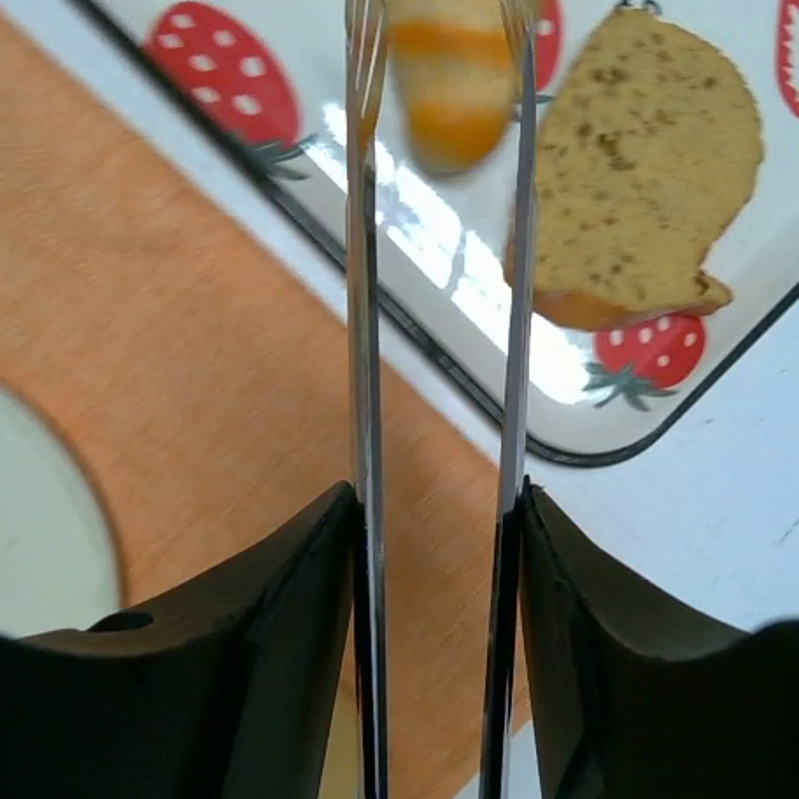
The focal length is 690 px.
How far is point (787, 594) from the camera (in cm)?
31.3
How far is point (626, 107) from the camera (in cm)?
25.9
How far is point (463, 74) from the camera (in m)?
0.246
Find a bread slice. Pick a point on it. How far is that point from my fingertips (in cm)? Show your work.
Where the fingertips would meet: at (437, 498), depth: about 14.9 cm
Bread slice: at (650, 135), depth: about 26.1 cm
Forward = object depth - fingertip depth = 26.1 - 14.9 = 11.2 cm
Right of the fingertips: about 7.7 cm
Down from the fingertips: about -12.6 cm
Total distance = sqrt(forward^2 + right^2 + down^2) = sqrt(11.2^2 + 7.7^2 + (-12.6)^2) = 18.5 cm
